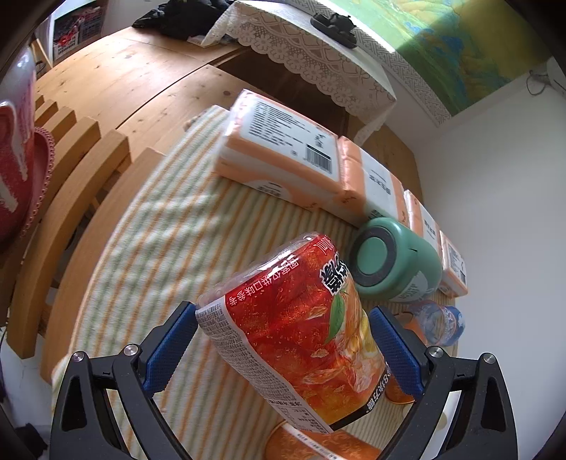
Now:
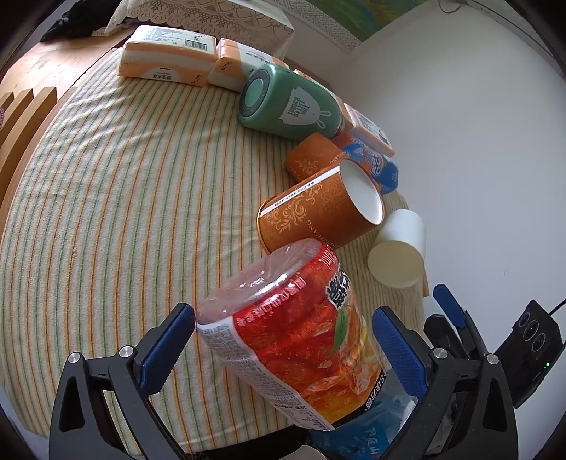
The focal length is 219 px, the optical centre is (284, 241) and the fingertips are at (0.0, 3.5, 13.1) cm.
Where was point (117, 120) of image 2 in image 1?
[211, 261]
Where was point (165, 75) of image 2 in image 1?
[274, 191]
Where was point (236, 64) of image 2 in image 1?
[359, 200]
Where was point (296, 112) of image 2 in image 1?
[406, 295]
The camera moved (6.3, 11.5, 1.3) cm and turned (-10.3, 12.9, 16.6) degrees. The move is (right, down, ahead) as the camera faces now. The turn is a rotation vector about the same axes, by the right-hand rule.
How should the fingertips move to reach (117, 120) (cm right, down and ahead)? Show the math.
In image 1: (211, 261)
Lens distortion: too large to triangulate
Estimated depth ≈ 12.8 cm
Right of the camera ≈ -14.7 cm
Down from the camera ≈ -10.7 cm
From the fingertips = (right, down, depth) − fingertips = (-14.7, -10.7, 12.8) − (0.0, 3.5, 13.1) = (-14.7, -14.2, -0.3) cm
Between the fingers? no
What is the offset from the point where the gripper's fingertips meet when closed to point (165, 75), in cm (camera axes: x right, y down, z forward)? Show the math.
In image 1: (274, 191)
Lens distortion: too large to triangulate
Estimated depth ≈ 15.9 cm
Right of the camera ≈ -12.9 cm
Down from the camera ≈ -18.1 cm
From the fingertips = (right, down, depth) − fingertips = (-12.9, -18.1, 15.9) − (0.0, 3.5, 13.1) = (-12.9, -21.6, 2.8) cm
Between the fingers? no
